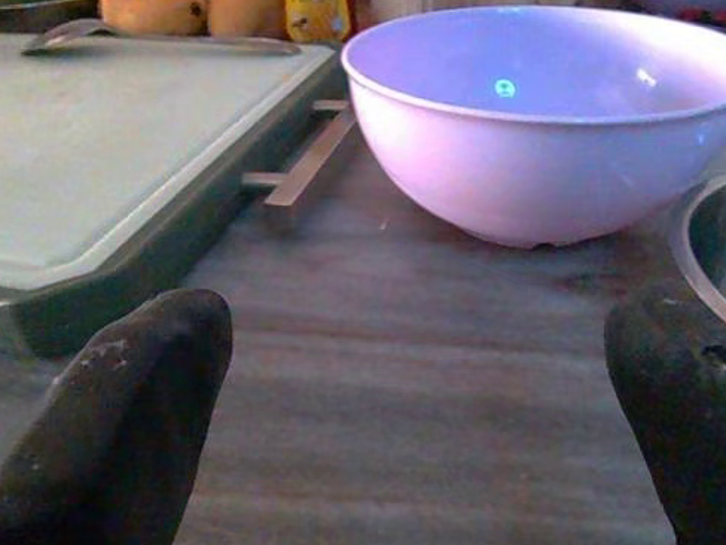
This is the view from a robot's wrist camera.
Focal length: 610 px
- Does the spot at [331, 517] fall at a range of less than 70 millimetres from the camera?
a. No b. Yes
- a
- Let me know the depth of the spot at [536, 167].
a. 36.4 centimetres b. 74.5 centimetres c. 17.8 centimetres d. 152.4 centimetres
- c
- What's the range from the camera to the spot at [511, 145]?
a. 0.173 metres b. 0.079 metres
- a
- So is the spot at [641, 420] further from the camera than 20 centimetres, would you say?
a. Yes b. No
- b
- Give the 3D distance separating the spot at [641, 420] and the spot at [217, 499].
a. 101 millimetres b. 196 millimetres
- a
